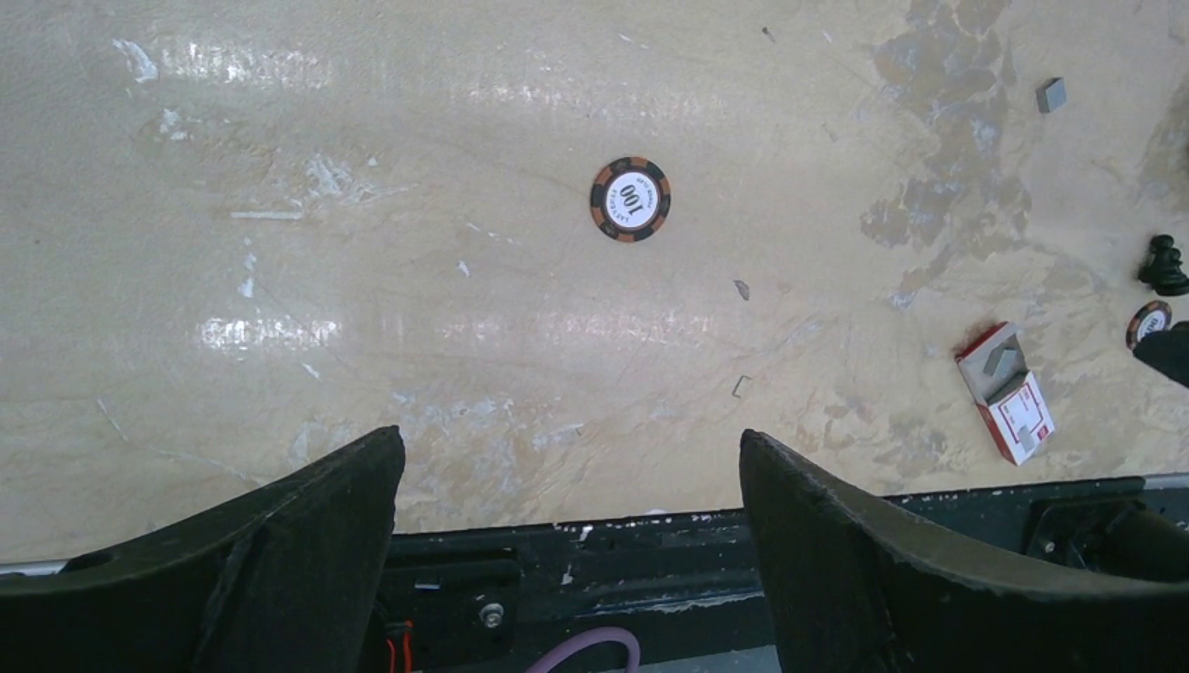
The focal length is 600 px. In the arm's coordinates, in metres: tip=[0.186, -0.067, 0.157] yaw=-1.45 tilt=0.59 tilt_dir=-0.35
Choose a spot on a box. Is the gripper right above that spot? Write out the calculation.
Box: pixel (1001, 379)
Where the gripper would land: (489, 296)
Offset right in the image ≈ 0.340 m
Offset up in the image ≈ -0.079 m
Image right, in the arm's axes = (cos(yaw), sin(yaw)) = (cos(-1.45), sin(-1.45)) = (0.121, -0.993)
Image up, in the arm's axes = (-sin(yaw), cos(yaw)) = (0.993, 0.121)
Move = offset right × image right + offset up × image up = 0.340 × (0.121, -0.993) + (-0.079) × (0.993, 0.121) = (-0.037, -0.347) m
Goal = tip + move = (0.186, -0.067) + (-0.037, -0.347) = (0.149, -0.414) m
Length of the move = √((-0.037)² + (-0.347)²) = 0.349 m
Lined up (within 0.02 m)? 0.349 ≥ 0.02, so no
